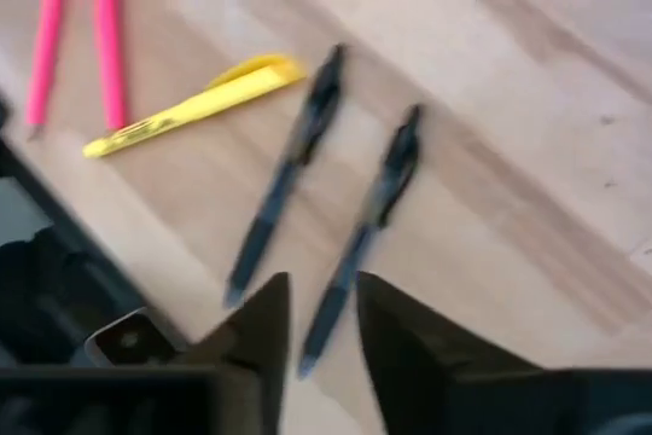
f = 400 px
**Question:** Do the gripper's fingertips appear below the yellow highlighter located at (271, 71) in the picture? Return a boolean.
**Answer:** True.

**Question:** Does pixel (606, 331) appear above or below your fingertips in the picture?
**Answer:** Pixel (606, 331) appears below the fingertips in the picture.

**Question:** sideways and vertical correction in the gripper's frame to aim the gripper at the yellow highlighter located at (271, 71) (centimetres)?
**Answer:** You'd move 1.8 centimetres to the left and 5.5 centimetres up.

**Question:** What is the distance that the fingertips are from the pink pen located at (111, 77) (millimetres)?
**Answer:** Estimated at 169 millimetres.

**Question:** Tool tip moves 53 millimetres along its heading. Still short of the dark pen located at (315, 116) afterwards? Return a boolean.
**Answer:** true

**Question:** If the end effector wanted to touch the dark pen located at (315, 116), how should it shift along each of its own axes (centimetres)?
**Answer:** In the end effector's own frame, reaching the dark pen located at (315, 116) takes a move of 0.2 centimetres to the right, 3.7 centimetres up and 8.2 centimetres forward.

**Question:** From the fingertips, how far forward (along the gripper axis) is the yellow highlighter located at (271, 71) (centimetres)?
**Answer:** That'd be 8.9 centimetres.

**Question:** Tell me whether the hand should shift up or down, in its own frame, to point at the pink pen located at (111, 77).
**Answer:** In the gripper's own frame, the vertical direction toward the pink pen located at (111, 77) is up.

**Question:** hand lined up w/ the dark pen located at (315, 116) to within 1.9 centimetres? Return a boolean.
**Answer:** false

